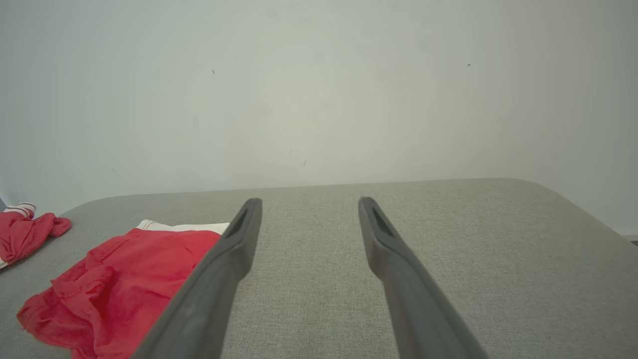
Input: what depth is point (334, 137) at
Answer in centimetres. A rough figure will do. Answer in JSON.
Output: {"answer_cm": 58}
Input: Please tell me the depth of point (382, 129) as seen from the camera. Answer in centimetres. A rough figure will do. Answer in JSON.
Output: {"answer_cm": 56}
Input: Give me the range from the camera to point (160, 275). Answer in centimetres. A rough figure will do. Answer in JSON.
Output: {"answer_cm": 23}
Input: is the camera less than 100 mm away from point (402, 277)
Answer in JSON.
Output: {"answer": true}
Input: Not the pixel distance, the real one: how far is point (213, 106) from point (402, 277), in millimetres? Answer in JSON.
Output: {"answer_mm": 626}
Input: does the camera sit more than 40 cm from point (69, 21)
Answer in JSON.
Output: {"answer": true}
